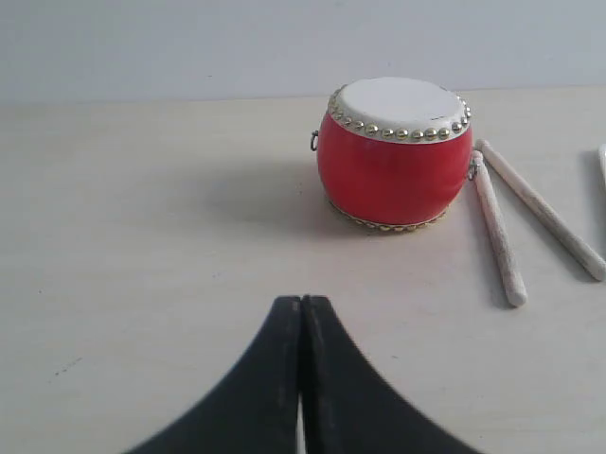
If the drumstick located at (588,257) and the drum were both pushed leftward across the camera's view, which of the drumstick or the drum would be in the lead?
the drum
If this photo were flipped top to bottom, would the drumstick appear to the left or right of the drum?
right
